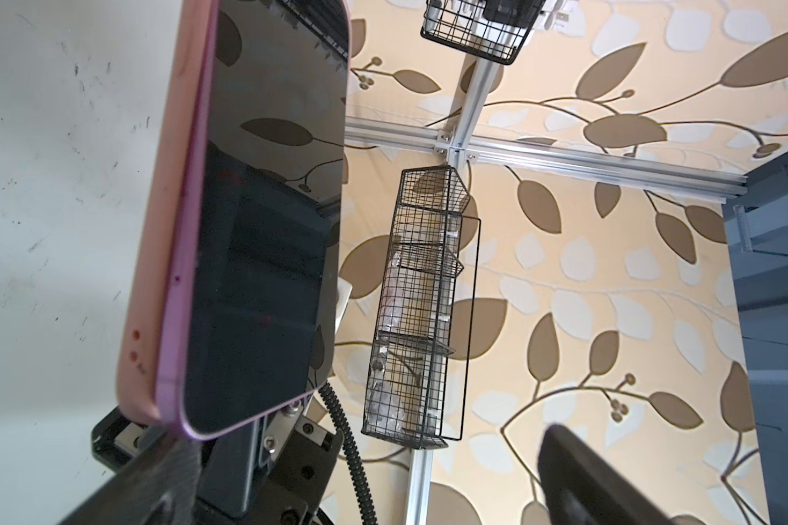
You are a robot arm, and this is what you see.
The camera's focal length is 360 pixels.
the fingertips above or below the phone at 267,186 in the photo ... below
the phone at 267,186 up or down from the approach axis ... up
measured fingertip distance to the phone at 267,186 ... 0.073 meters
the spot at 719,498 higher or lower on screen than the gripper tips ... lower
